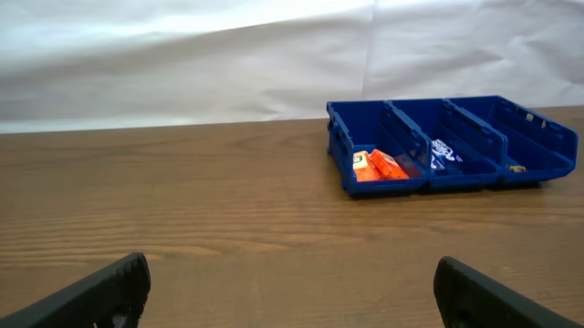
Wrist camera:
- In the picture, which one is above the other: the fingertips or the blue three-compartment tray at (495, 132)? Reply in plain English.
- In the picture, the blue three-compartment tray at (495, 132) is above the fingertips.
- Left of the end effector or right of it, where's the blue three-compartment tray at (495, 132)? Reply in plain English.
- I'm going with right.
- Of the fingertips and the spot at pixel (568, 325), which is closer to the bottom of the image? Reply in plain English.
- The spot at pixel (568, 325) is nearer the bottom of the image than the fingertips.
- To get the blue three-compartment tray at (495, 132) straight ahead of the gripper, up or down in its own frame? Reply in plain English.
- It's down in the gripper's frame.
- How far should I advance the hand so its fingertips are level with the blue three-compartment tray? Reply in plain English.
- The blue three-compartment tray is 11.7 in ahead.
